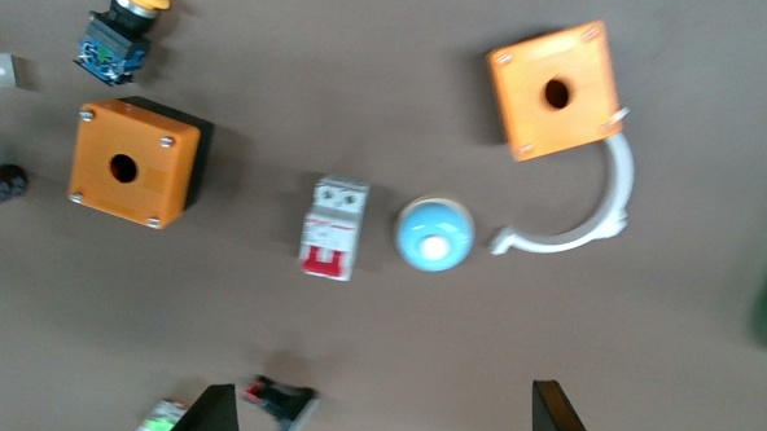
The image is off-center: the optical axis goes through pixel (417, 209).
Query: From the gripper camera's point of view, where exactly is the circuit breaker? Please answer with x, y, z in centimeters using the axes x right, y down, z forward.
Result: (-6.2, 1.4, 37.2)
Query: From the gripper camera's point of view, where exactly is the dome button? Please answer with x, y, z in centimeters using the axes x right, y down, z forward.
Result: (1.4, 2.0, 40.0)
